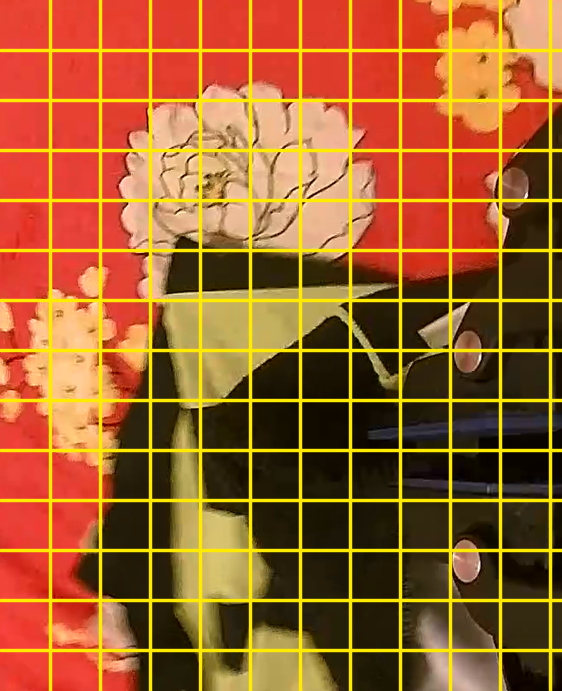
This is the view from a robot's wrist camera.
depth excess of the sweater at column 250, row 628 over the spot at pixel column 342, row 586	38 mm
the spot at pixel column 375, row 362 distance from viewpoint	155 mm
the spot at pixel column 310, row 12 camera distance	180 mm
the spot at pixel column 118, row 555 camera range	219 mm
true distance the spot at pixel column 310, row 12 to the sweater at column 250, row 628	253 mm
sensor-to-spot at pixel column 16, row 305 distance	257 mm
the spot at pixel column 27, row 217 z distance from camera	248 mm
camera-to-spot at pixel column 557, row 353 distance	69 mm
